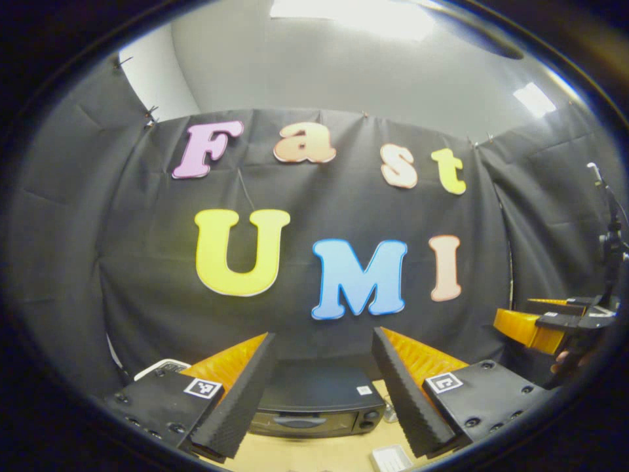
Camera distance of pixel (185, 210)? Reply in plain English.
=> The distance between the lens and pixel (185, 210) is 69.7 cm.
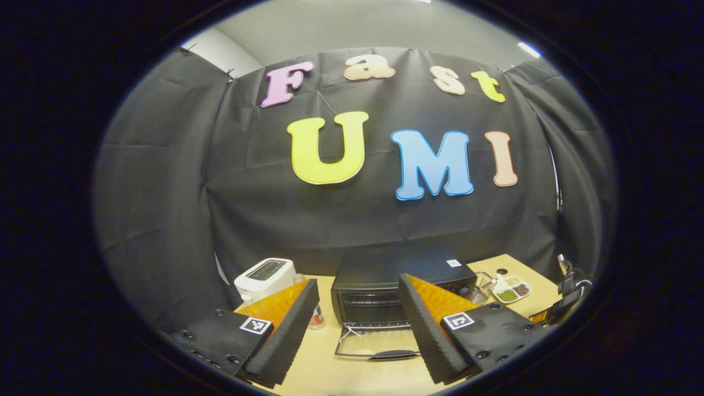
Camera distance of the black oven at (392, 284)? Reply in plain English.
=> The distance between the lens and the black oven at (392, 284) is 34.8 cm.
